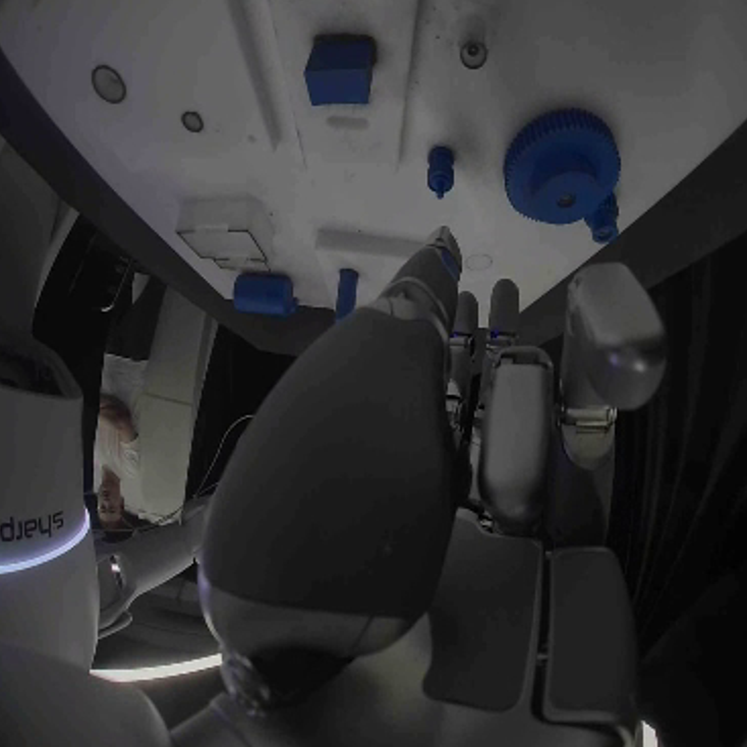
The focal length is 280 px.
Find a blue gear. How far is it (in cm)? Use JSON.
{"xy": [560, 163], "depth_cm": 10.2}
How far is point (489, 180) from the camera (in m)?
0.139
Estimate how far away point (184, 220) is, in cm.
16.3
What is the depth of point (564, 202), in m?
0.117
